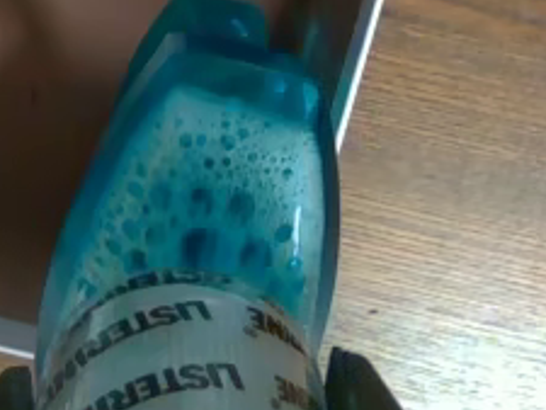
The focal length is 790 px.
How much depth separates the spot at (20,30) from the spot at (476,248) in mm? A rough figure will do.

41 mm

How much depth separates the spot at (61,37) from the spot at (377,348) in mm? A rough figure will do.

46 mm

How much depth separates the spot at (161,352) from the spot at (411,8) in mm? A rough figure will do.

175 mm

